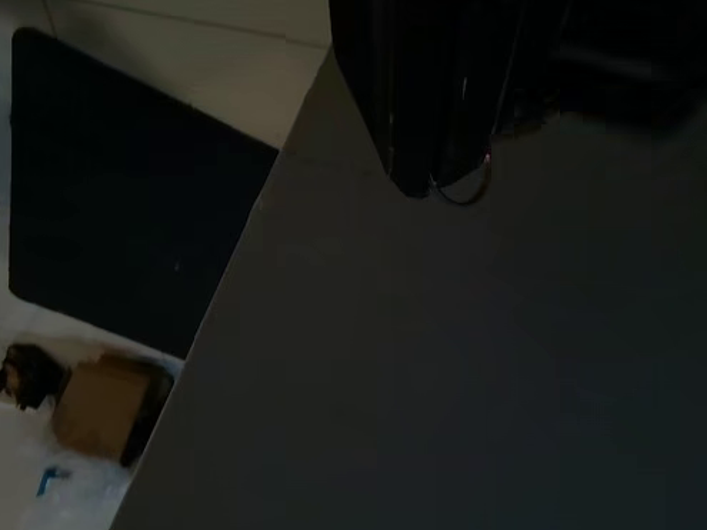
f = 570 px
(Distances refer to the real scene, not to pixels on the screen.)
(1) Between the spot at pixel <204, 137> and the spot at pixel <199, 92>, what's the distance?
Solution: roughly 8.9 centimeters
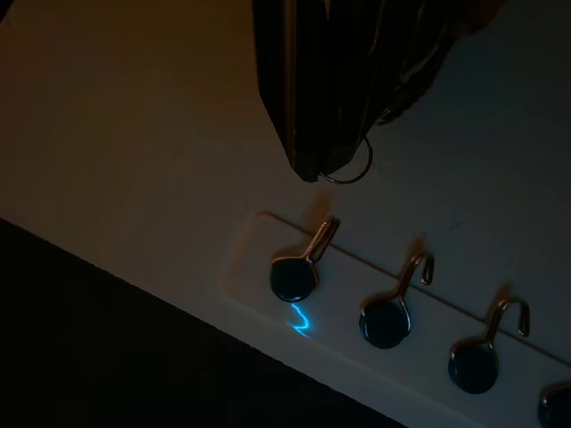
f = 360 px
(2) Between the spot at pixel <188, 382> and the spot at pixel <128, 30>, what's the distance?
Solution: roughly 15.5 centimeters
